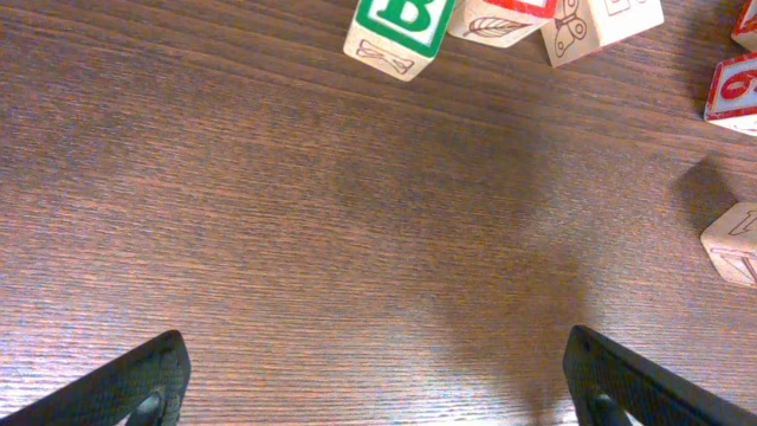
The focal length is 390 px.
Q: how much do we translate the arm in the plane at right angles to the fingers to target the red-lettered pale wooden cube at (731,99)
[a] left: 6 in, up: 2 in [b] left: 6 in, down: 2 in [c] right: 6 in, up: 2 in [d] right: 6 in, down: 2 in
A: c
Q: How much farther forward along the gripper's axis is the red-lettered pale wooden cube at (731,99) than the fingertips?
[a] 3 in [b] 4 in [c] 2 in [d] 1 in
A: b
